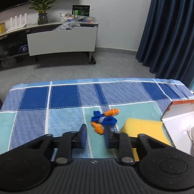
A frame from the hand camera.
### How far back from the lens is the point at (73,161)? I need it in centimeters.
About 6 cm.

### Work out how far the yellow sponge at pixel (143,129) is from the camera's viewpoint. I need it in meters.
About 0.15 m.

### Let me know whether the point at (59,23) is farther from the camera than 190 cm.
No.

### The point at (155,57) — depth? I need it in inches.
About 45 in.

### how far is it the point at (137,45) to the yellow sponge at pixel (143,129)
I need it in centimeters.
About 171 cm.

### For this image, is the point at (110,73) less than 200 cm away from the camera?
Yes.

